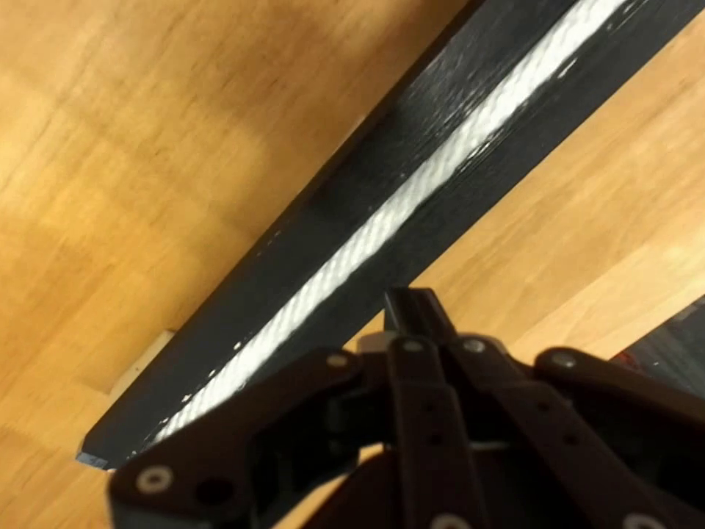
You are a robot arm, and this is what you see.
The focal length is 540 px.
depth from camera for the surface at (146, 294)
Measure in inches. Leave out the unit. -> 11.9
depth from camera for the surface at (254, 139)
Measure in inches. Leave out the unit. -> 10.4
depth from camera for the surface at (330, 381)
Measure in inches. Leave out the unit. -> 4.4
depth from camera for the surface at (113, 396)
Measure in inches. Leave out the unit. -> 13.4
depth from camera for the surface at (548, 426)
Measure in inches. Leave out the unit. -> 3.7
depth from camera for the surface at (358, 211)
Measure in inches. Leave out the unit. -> 9.1
